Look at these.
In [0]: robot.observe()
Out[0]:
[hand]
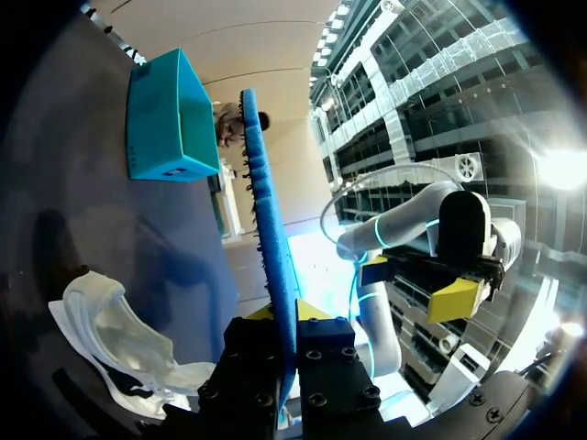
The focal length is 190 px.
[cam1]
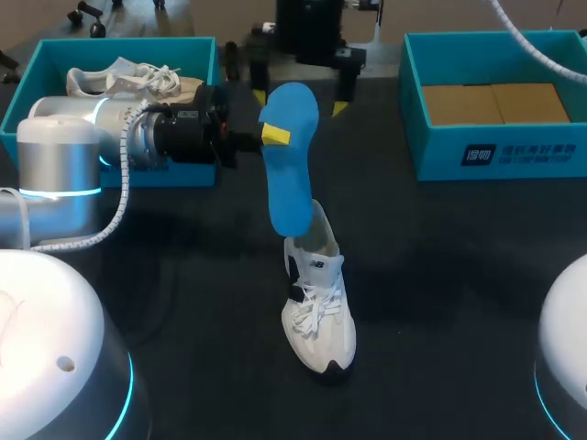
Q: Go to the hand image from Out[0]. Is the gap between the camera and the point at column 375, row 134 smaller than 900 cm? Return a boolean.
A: true
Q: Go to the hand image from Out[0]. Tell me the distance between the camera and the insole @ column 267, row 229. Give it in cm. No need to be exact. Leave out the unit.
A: 7
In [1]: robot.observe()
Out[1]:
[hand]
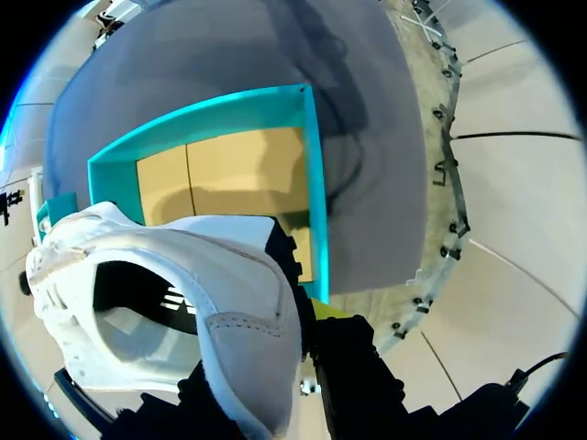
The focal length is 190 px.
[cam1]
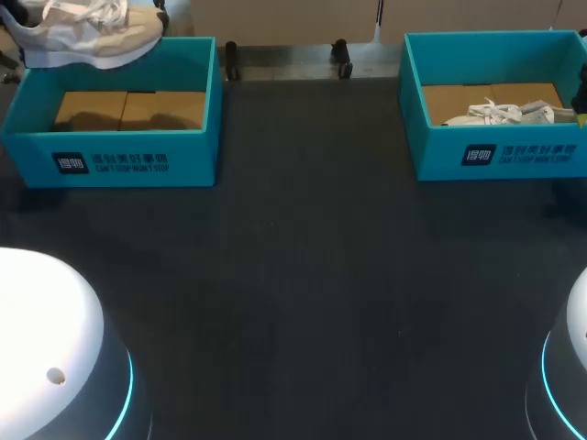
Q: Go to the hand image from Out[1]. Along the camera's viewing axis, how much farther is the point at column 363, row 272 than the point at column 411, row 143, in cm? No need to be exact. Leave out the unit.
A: 7
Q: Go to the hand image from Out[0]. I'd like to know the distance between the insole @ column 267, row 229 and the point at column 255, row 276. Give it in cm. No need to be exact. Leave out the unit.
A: 231
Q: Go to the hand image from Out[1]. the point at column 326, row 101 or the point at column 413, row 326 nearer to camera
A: point at column 326, row 101
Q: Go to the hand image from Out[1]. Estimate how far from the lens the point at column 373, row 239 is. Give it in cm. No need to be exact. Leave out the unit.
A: 34
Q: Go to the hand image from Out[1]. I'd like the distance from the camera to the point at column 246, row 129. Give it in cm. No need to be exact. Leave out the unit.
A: 29
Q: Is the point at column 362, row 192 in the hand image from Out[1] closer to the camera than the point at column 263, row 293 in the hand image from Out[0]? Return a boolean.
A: true
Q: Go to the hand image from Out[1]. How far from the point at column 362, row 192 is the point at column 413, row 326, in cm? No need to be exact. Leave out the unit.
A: 162
